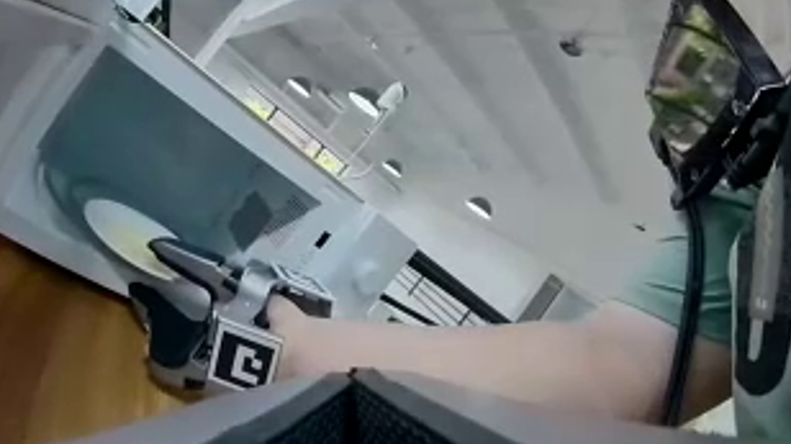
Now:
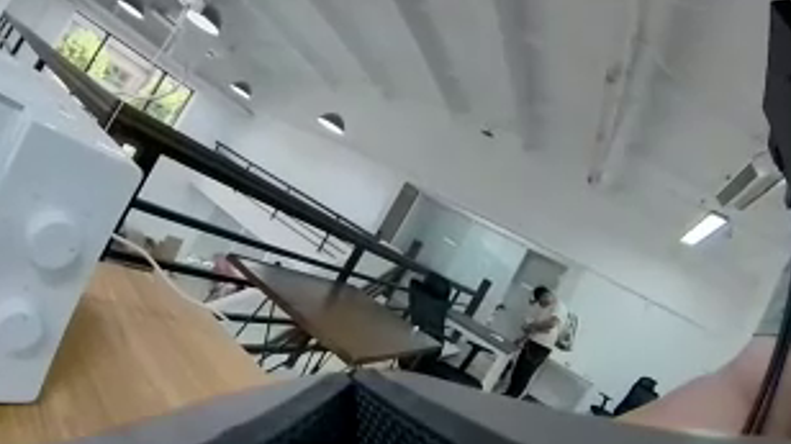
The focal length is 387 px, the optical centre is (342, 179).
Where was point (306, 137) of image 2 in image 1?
[453, 219]
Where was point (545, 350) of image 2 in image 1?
out of view
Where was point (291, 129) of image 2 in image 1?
[438, 209]
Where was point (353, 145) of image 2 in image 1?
[498, 229]
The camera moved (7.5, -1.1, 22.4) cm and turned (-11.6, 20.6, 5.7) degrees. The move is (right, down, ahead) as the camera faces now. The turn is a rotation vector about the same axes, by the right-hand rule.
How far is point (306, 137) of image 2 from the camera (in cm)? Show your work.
Same point in image 1: (453, 219)
Lens distortion: small
With the camera's turn undone = (453, 219) rotated by (11.6, -20.6, -5.7) degrees = (310, 136)
Shift in x = 310 - 306 = 4 px, too small to triangulate
Estimated depth ≈ 700.1 cm
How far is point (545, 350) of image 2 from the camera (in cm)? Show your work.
Same point in image 1: out of view, so can't triangulate
Estimated depth ≈ 370.9 cm
